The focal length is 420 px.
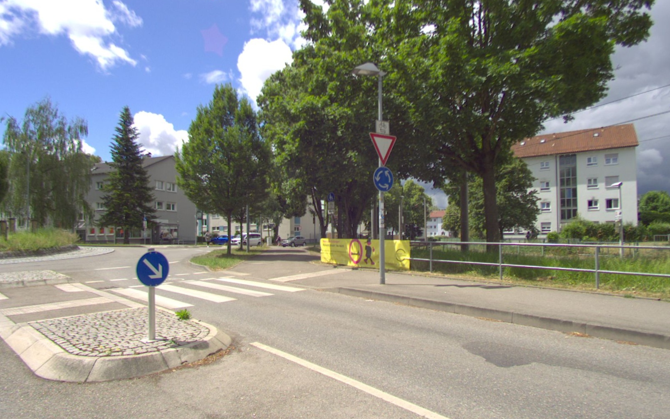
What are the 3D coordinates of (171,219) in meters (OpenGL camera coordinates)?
(-23.64, -1.36, -59.03)

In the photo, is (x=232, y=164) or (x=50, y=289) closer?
(x=50, y=289)

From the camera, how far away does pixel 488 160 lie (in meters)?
16.4

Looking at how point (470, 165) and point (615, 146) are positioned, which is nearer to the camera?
point (470, 165)

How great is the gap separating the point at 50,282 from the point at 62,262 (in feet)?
31.2

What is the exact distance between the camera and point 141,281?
1216cm

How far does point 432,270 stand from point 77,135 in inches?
2118

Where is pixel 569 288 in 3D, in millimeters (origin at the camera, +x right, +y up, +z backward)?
(4830, -1584, -8793)

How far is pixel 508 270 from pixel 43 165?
2081 inches

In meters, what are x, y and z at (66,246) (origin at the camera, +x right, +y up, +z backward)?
(-15.99, -2.12, -23.88)

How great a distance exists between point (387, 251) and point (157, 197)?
5125 cm

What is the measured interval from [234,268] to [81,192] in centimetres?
4442

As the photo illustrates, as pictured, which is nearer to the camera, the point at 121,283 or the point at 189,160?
the point at 121,283

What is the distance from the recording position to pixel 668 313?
6.41m

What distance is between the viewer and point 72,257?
21.6 meters

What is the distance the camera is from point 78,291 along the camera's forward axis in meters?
9.91

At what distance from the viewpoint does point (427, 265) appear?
1273cm

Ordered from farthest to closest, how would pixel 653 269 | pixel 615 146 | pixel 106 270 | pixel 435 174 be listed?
pixel 615 146 > pixel 435 174 > pixel 106 270 > pixel 653 269

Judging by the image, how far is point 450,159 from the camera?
55.7 ft

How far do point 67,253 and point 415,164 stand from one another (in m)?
20.0

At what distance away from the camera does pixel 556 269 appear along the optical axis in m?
9.97

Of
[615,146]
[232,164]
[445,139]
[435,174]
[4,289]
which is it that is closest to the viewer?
[4,289]

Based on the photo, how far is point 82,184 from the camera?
47022 millimetres
